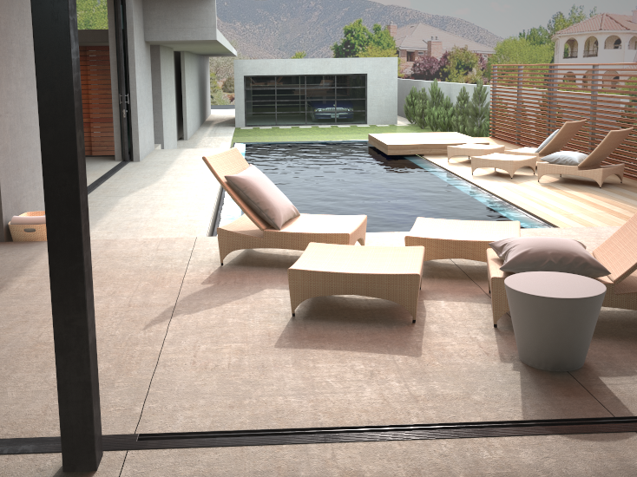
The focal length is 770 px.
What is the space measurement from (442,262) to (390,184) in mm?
5881

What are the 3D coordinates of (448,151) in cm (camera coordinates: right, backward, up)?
(236, -1404, 160)

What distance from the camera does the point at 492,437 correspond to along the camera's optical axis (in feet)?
10.2

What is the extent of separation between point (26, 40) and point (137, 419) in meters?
5.26

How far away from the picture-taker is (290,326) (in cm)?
444

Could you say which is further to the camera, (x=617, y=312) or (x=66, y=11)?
(x=617, y=312)

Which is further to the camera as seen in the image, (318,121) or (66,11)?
(318,121)

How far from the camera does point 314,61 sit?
3134cm

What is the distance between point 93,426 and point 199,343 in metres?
1.39

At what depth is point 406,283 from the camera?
444cm

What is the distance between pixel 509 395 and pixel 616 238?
5.62ft

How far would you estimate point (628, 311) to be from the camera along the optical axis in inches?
184

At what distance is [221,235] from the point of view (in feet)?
18.8

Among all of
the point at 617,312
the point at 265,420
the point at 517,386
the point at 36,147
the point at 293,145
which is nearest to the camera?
the point at 265,420

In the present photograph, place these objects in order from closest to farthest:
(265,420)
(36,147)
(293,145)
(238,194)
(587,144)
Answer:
(265,420)
(238,194)
(36,147)
(587,144)
(293,145)

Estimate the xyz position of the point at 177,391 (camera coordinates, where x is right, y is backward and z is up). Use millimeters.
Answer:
(-653, -3564, -706)

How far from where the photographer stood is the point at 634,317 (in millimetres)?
4575

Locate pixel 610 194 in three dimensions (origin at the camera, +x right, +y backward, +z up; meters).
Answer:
(3.92, -10.49, 0.60)

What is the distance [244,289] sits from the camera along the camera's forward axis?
517 cm

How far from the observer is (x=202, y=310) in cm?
474

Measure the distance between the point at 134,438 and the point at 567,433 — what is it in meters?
1.71

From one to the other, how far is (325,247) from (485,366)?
158 centimetres

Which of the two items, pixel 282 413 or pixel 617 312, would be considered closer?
pixel 282 413
